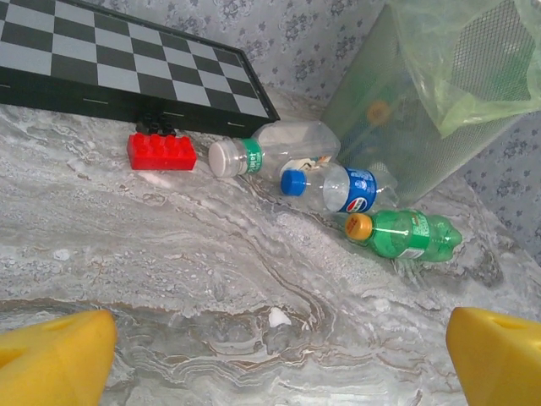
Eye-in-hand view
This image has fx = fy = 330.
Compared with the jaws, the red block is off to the left.
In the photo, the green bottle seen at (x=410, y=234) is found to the right of the gripper.
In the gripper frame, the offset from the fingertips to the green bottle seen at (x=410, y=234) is 15 cm right, 12 cm down and 26 cm forward.
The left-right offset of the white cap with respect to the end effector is 6 cm left.
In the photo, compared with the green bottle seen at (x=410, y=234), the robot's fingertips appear lower.
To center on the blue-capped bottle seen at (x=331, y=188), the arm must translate right.
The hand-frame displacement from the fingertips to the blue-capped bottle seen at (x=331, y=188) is 6 cm right, 8 cm down and 29 cm forward.
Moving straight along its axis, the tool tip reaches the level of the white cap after 27 cm.
